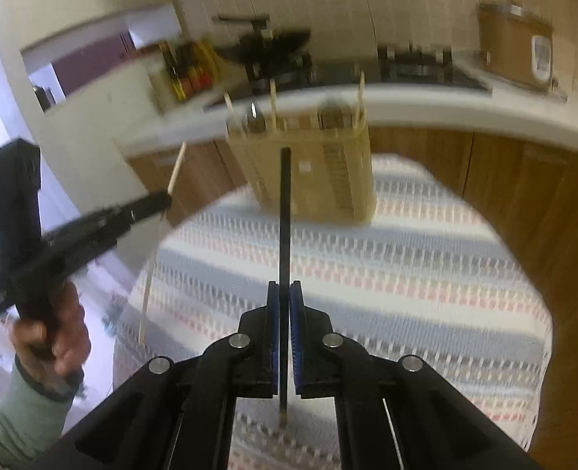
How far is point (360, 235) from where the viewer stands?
1.113 ft

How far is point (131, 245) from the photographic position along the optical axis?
0.80 metres

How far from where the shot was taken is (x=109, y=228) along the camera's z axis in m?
0.14

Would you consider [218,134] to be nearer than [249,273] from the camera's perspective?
No

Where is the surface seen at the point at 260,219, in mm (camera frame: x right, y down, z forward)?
(-48, -26, 422)

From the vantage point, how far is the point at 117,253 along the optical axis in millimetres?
738

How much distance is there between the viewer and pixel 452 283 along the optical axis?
24.9 centimetres

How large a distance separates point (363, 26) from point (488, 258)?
920 millimetres

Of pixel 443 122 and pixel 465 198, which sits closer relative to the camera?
pixel 443 122

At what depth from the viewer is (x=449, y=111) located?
35.9cm

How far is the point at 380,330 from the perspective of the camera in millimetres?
245

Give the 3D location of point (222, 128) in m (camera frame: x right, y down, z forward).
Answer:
(-0.155, -0.245, 0.546)

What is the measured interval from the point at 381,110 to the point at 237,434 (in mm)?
528

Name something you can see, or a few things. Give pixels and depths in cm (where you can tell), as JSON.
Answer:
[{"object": "dark chopstick", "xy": [285, 216], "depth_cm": 13.0}, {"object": "pale chopstick", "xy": [175, 171]}, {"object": "utensil holder", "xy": [310, 175], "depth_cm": 31.4}, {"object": "light green sleeve", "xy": [15, 421]}]

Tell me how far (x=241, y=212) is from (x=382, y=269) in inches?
10.30

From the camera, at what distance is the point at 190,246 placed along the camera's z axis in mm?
428

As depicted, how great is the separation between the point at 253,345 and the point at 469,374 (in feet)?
0.78

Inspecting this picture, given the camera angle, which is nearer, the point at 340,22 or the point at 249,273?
the point at 249,273
